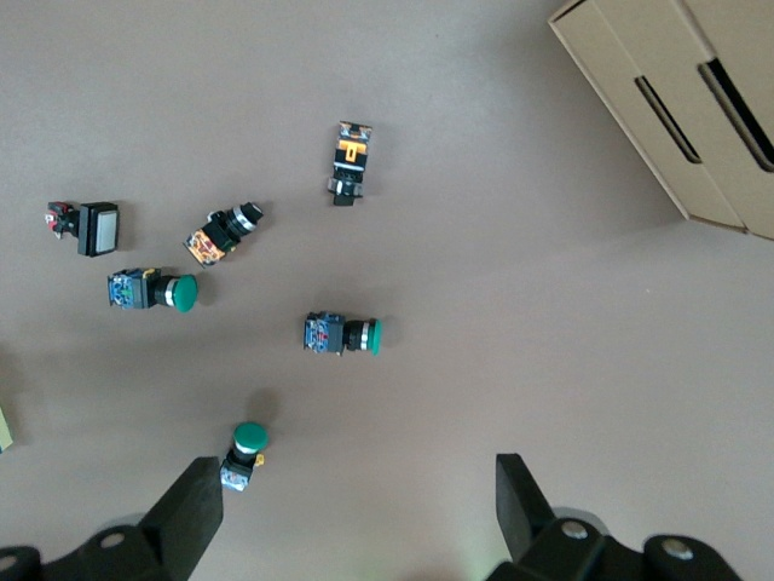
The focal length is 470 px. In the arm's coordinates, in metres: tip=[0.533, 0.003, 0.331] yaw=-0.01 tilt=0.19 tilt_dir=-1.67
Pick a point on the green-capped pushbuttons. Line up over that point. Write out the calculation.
Green-capped pushbuttons: pixel (341, 335)
Going straight down, the gripper lands at: (381, 253)
Gap right in the image: about -0.041 m
Gap up in the image: about -0.079 m
Image right, in the arm's axes = (cos(yaw), sin(yaw)) = (cos(-0.01), sin(-0.01)) = (1.000, -0.010)
Image up, in the arm's axes = (-sin(yaw), cos(yaw)) = (0.010, 1.000)
Move = gap right * image right + gap up * image up = -0.041 * (1.000, -0.010) + (-0.079) * (0.010, 1.000) = (-0.042, -0.079) m
Target = tip + move = (0.533, 0.003) + (-0.042, -0.079) = (0.491, -0.076) m
Length of the move = sqrt((-0.042)^2 + (-0.079)^2) = 0.089 m
Lined up before the move (within 0.02 m)? 0.089 >= 0.02, so no
